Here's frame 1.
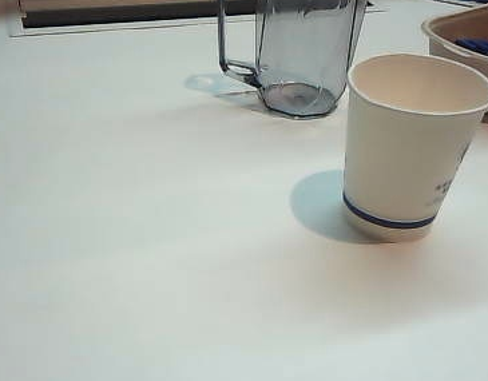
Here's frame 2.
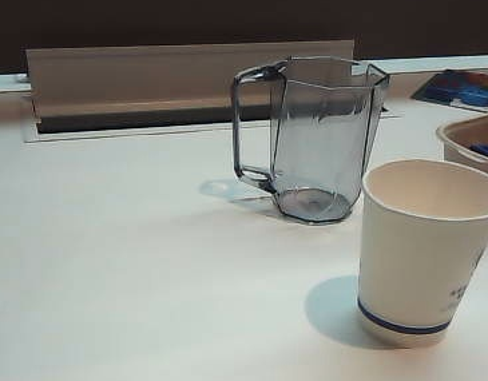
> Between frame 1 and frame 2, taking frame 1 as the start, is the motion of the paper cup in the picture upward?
no
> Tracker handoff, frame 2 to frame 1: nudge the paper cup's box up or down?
up
